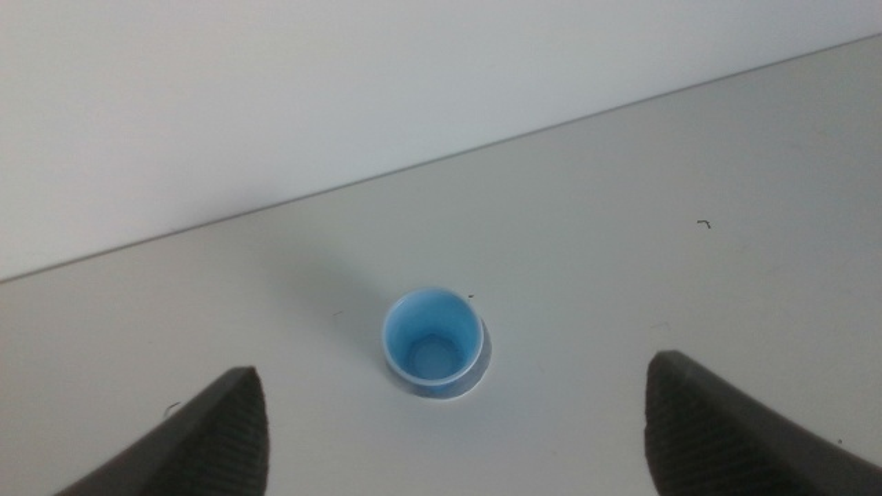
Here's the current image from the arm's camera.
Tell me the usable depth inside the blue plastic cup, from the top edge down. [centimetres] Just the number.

7.2

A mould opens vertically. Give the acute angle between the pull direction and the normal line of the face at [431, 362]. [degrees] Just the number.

4

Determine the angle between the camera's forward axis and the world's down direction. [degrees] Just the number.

27

